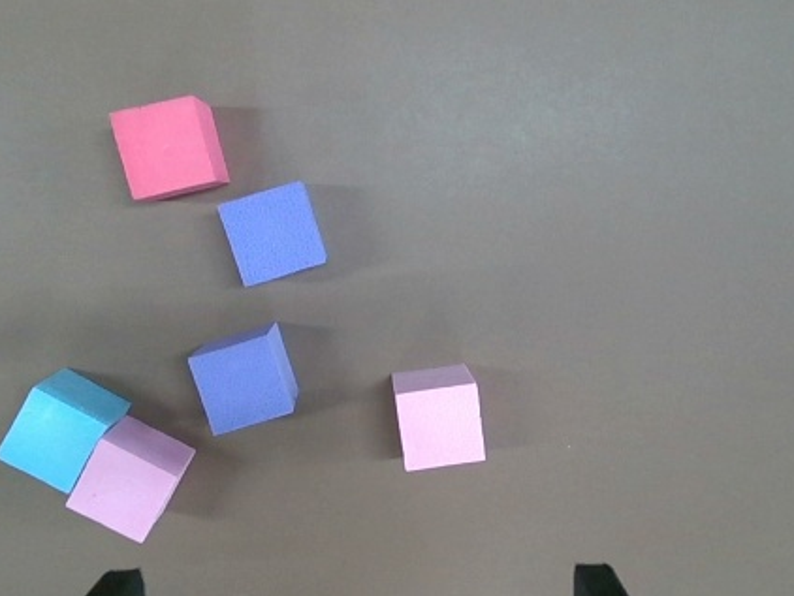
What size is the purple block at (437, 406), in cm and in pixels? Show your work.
Real size ≈ 7.3 cm
Opposite edges: (432, 369), (446, 464)
Size in pixels = sqrt((446 - 432)^2 + (464 - 369)^2) = 96 px
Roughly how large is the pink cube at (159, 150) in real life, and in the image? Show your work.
Real size ≈ 6.5 cm
Opposite edges: (124, 159), (217, 136)
Size in pixels = sqrt((217 - 124)^2 + (159 - 136)^2) = 96 px
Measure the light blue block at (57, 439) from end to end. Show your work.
Real size ≈ 7.8 cm
Opposite edges: (37, 475), (89, 382)
Size in pixels = sqrt((89 - 37)^2 + (475 - 382)^2) = 107 px
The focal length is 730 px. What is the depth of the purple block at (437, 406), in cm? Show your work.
Depth = focal length * real size / size in pixels = 730 * 7.3 / 96 = 55.5 cm
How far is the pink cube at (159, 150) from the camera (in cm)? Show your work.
Depth = focal length * real size / size in pixels = 730 * 6.5 / 96 = 49.4 cm
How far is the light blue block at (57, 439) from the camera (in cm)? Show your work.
Depth = focal length * real size / size in pixels = 730 * 7.8 / 107 = 53.2 cm
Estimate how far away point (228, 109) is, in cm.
55.1
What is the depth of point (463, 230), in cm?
57.5
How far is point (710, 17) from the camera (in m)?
0.557
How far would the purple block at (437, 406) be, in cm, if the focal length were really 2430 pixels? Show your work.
Depth = focal length * real size / size in pixels = 2430 * 7.3 / 96 = 184.8 cm
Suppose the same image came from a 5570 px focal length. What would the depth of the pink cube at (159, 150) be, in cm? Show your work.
Depth = focal length * real size / size in pixels = 5570 * 6.5 / 96 = 377.1 cm
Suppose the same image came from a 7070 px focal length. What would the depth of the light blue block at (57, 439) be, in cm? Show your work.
Depth = focal length * real size / size in pixels = 7070 * 7.8 / 107 = 515.4 cm
